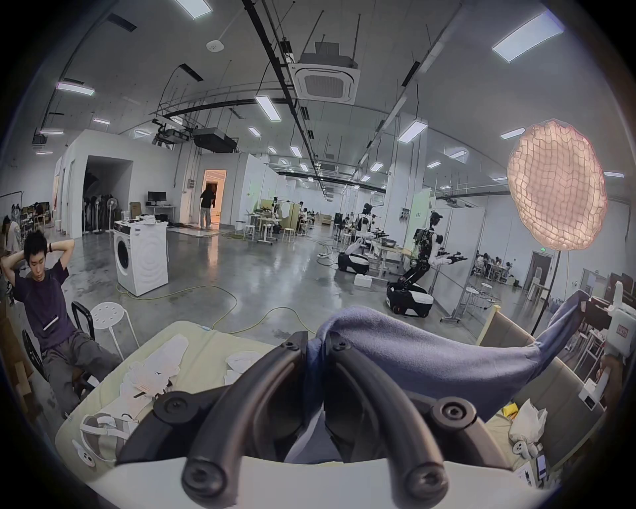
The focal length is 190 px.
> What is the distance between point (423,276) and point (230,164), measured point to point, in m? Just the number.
7.013
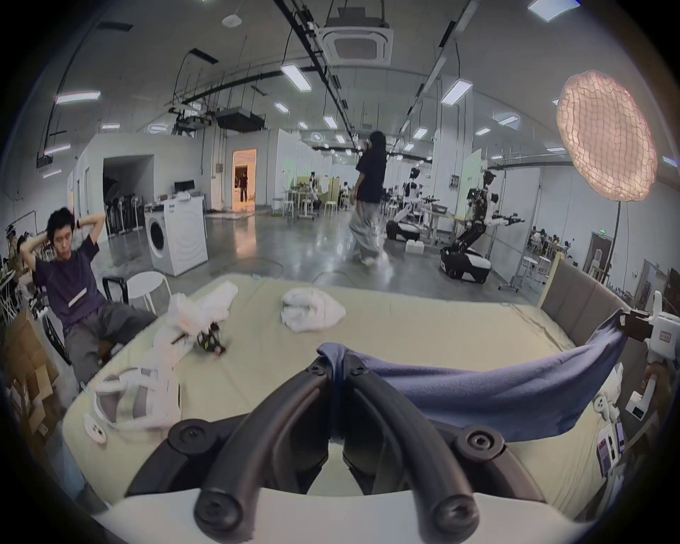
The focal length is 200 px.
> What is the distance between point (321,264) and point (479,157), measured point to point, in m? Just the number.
3.415
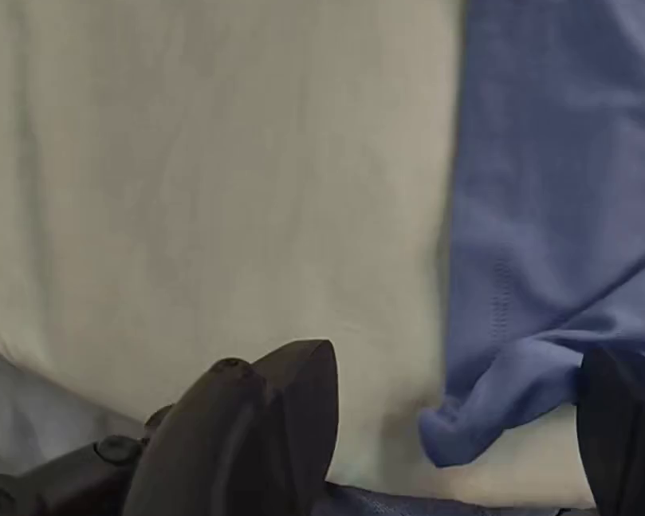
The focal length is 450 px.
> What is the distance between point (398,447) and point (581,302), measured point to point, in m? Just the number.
0.085
